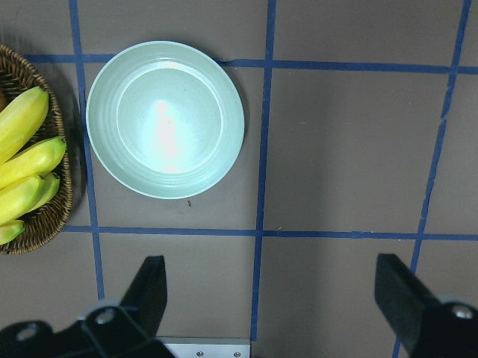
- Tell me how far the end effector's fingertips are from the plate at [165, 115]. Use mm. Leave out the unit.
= 335
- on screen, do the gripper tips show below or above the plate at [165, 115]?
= below
